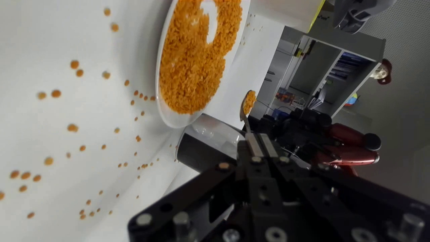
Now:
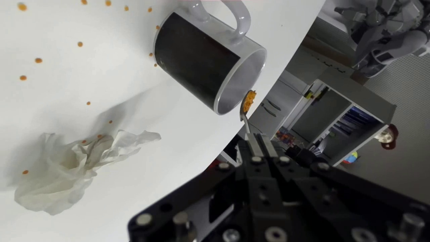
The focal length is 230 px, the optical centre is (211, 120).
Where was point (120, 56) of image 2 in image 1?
[158, 179]
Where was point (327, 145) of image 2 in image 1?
[326, 93]
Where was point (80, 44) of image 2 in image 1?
[137, 197]
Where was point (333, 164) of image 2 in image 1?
[335, 113]
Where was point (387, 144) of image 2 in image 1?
[383, 79]
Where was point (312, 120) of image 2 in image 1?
[307, 74]
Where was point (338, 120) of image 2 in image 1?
[332, 68]
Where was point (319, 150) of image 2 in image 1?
[320, 100]
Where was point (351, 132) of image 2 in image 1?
[347, 76]
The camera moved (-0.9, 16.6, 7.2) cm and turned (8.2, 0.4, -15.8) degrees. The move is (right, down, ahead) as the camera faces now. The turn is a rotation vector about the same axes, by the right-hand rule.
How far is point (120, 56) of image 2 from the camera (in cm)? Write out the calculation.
In image 1: (158, 179)
Lens distortion: small
Corrected for the turn = (158, 179) rotated by (-8.2, -0.4, 15.8) degrees = (135, 197)
Disparity in y = 197 - 56 = 141 px
Pixels from centre = 197 - 120 = 77 px
Depth = (focal length * move down - pixels from centre * move ahead) / disparity = (230 * 16.6 - 77 * 7.2) / 141 = (3818 - 554.4) / 141 = 3263.6 / 141 = 23.1 cm
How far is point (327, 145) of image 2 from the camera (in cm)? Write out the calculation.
In image 1: (326, 93)
Lens distortion: small
Corrected for the turn = (326, 93) rotated by (-8.2, -0.4, 15.8) degrees = (323, 158)
Disparity in y = 158 - 145 = 13 px
Pixels from centre = 158 - 120 = 38 px
Depth = (focal length * move down - pixels from centre * move ahead) / disparity = (230 * 16.6 - 38 * 7.2) / 13 = (3818 - 273.6) / 13 = 3544.4 / 13 = 272.6 cm
